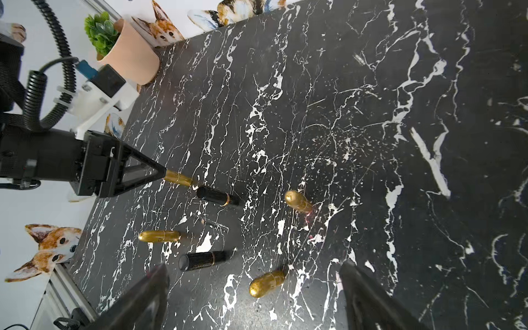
Seen from the camera, the gold capsule-shaped lipstick seen at (297, 202) lies at a depth of 20.4 cm.
To grasp the gold capsule-shaped lipstick seen at (297, 202), the jaws have to slide right.
